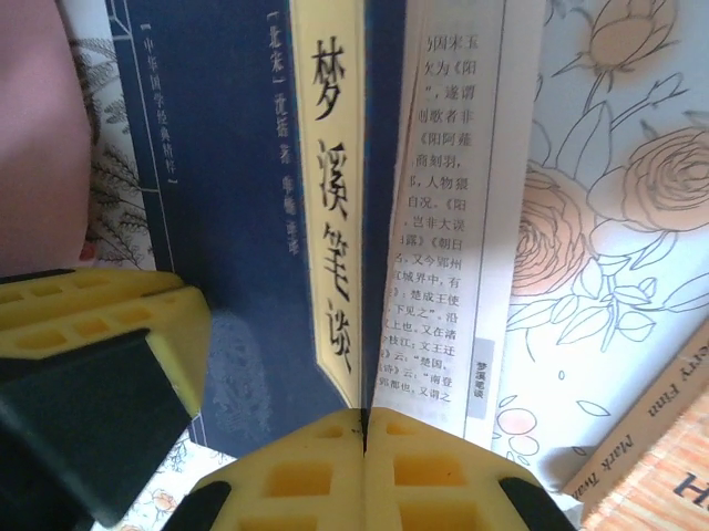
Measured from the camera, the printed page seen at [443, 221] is 13 cm away.
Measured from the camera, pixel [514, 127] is 12 cm away.
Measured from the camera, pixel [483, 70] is 11 cm away.
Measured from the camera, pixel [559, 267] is 12 cm away.
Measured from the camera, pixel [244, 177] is 14 cm away.
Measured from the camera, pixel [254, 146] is 13 cm away.
